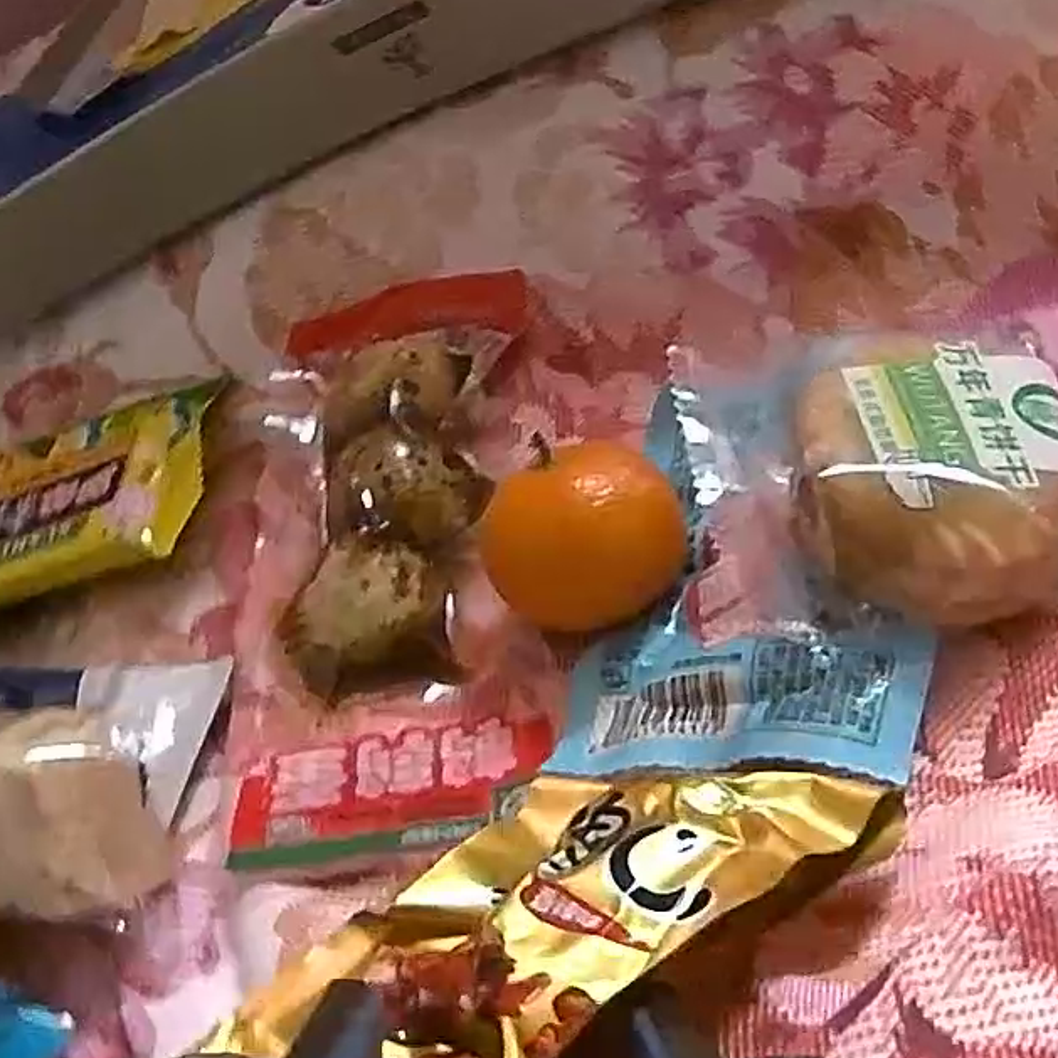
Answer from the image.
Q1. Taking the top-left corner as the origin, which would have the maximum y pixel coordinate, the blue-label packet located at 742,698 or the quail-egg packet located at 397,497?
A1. The blue-label packet

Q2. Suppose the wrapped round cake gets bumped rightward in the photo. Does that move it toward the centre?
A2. No

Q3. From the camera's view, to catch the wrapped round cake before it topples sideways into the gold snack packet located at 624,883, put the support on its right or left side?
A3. Left

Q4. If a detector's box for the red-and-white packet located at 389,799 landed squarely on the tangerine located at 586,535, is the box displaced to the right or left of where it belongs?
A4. Right

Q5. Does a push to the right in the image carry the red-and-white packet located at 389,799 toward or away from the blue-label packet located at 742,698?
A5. Toward

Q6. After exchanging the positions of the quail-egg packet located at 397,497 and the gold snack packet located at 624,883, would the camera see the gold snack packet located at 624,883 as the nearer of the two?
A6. No

